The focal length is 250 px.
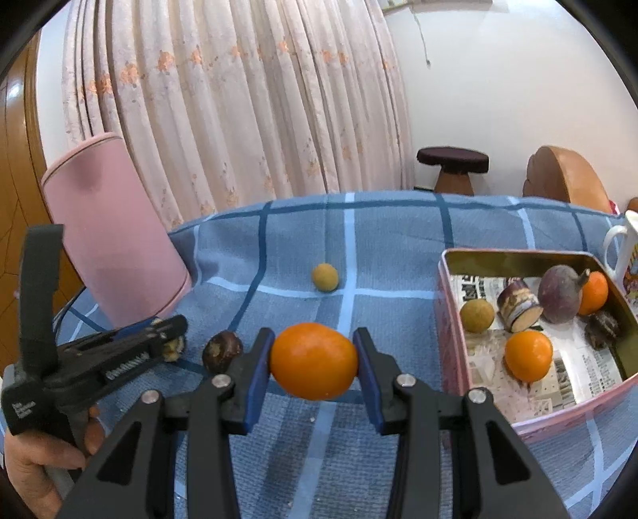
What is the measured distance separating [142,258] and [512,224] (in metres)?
0.410

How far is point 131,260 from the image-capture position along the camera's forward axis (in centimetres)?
21.2

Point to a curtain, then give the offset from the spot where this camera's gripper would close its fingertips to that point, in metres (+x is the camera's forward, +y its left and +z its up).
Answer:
[239,100], offset (0.747, 0.331, 0.828)

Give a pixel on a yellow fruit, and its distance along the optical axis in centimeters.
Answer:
[477, 315], 15.0 centimeters

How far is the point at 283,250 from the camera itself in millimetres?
276

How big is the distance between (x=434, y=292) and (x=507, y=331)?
81 mm

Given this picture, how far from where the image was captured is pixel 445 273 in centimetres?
16.2

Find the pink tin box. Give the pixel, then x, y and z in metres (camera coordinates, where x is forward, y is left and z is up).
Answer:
[450, 303], at (0.143, -0.093, -0.020)

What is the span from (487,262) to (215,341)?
24.4cm

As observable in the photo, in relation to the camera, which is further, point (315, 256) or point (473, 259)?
point (315, 256)

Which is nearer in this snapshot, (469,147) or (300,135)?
(300,135)

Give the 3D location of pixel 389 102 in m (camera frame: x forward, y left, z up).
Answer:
(1.637, -0.671, 1.454)

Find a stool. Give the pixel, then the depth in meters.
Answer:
(452, 163), 1.480 meters

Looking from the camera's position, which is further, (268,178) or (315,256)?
(268,178)

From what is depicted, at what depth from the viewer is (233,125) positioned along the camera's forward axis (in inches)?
36.83

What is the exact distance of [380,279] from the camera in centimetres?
23.3

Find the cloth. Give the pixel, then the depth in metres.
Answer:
[299, 259], 0.268 metres

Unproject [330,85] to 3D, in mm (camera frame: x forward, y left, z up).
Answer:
(1195, -120, 1172)

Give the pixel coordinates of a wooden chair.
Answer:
(566, 179)

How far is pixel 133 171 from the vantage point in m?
0.209

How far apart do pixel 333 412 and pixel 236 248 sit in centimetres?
22.5

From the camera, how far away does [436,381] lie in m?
0.141

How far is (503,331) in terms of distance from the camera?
5.92 inches
